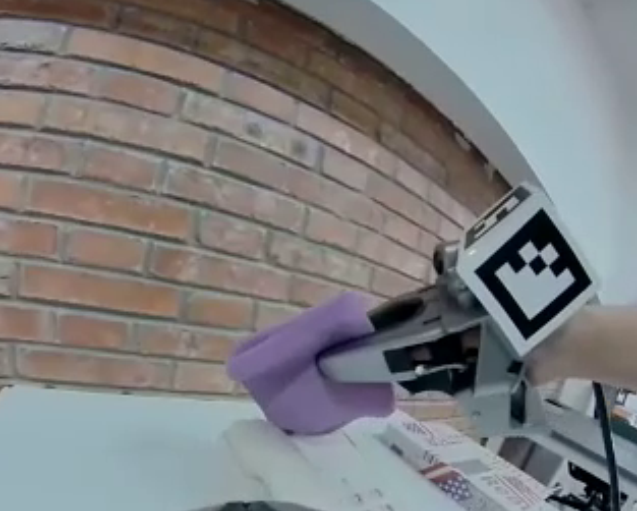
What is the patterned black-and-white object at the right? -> A cube with square printed markers
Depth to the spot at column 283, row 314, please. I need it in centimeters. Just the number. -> 53.5
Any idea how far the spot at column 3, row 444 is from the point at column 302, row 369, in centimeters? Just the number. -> 32.1
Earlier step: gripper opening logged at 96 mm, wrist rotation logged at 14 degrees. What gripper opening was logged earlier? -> The gripper opening was logged at 96 mm.
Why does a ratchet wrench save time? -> It lets you keep turning a fastener by swinging the handle back and forth without lifting the tool off.
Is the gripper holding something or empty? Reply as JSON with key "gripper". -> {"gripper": "holding something"}
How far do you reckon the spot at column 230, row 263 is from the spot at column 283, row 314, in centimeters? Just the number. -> 13.3
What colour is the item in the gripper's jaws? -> Purple
